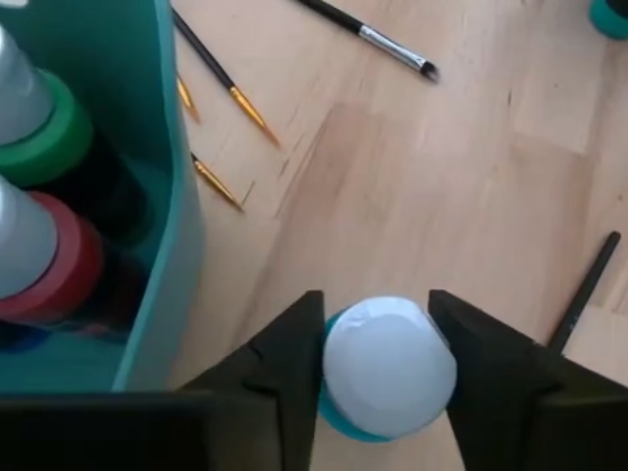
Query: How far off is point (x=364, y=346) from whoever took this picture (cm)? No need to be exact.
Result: 9
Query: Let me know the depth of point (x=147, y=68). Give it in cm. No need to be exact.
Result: 13
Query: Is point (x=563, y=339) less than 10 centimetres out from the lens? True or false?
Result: False.
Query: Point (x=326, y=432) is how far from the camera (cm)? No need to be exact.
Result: 17
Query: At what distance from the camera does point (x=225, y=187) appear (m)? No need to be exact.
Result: 0.20
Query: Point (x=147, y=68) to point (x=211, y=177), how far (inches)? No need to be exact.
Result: 3
